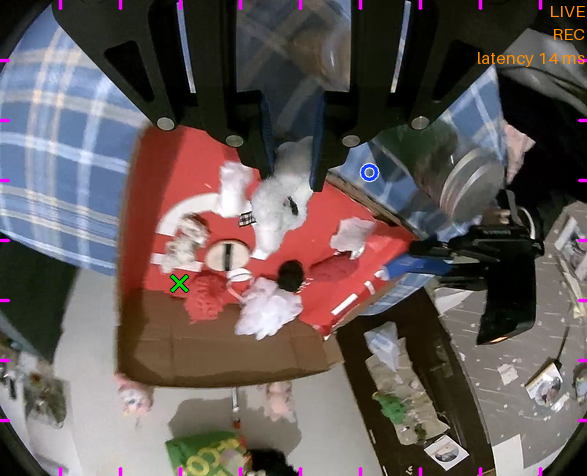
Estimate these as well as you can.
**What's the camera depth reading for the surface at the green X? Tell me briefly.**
Somewhere near 11.3 in.

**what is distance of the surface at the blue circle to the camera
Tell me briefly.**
9.0 in or so.

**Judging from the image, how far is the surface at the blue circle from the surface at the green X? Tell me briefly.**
Looks like 11.2 in.

